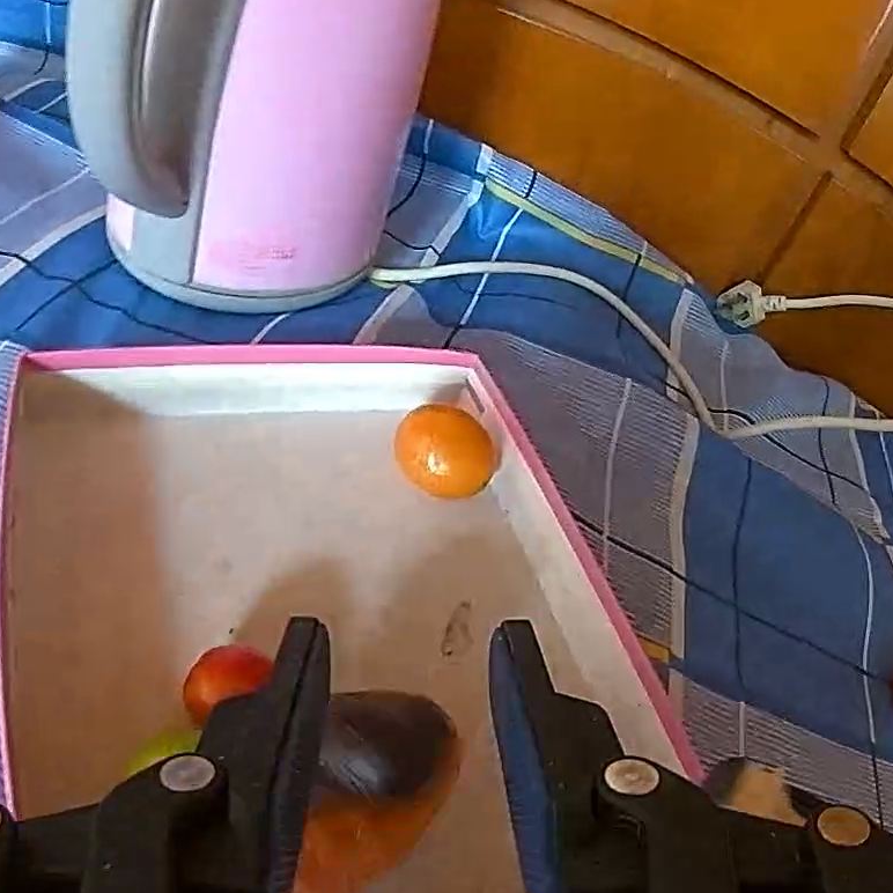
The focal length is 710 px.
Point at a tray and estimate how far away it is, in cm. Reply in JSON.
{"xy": [205, 494], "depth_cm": 23.9}
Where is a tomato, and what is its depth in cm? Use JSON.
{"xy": [224, 671], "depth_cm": 17.4}
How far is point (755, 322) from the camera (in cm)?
46.5
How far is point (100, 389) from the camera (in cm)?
23.9
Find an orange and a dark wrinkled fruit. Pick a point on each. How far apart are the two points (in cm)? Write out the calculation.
Orange: at (443, 447), depth: about 25.8 cm
Dark wrinkled fruit: at (385, 739), depth: about 15.8 cm
Difference in the image plane: about 7.2 cm
Depth difference = 25.8 - 15.8 = 10.0 cm
Distance = sqrt(difference in the image plane^2 + depth difference^2) = sqrt(7.2^2 + 10.0^2) = 12.3 cm
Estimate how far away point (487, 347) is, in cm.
35.0
